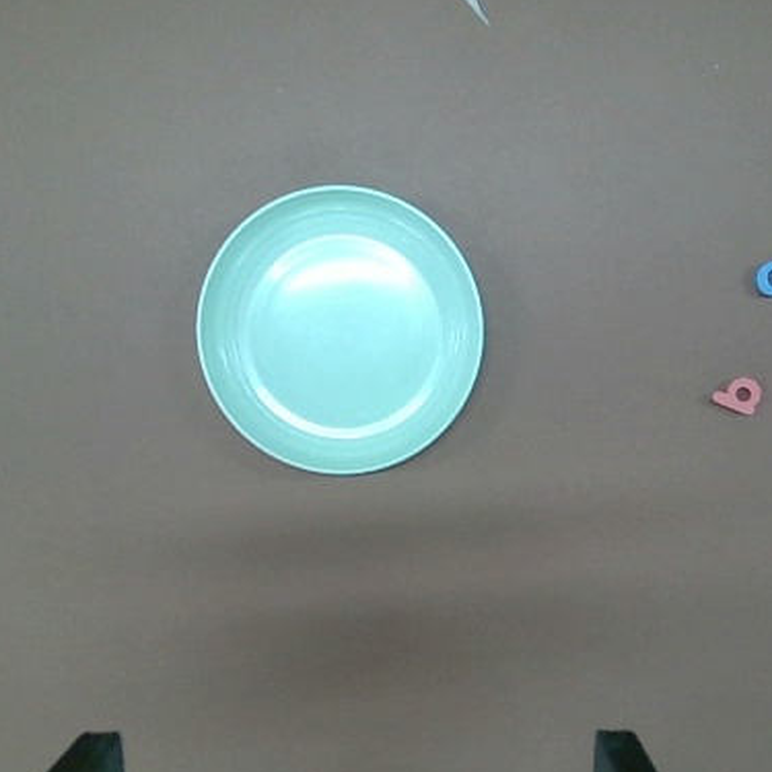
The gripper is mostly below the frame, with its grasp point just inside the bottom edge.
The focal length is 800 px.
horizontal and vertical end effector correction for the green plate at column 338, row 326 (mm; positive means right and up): [-43, +113]
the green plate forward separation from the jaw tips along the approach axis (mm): 418
